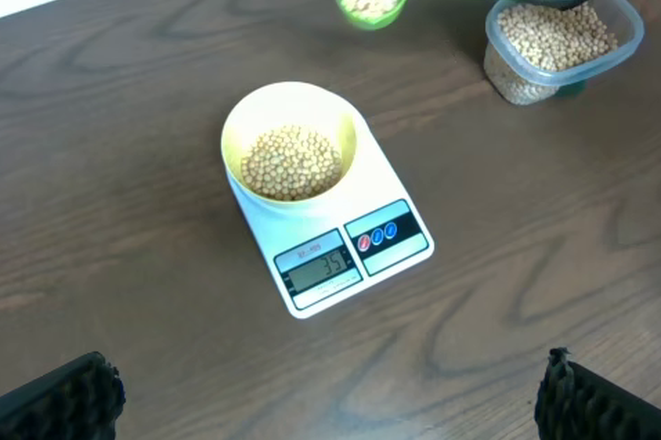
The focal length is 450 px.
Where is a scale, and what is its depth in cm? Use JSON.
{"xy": [345, 238], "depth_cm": 42.4}
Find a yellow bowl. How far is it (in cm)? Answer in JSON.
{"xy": [289, 103], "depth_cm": 41.5}
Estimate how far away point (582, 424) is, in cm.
8.4
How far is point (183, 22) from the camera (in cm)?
53.1
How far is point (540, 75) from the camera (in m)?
0.438
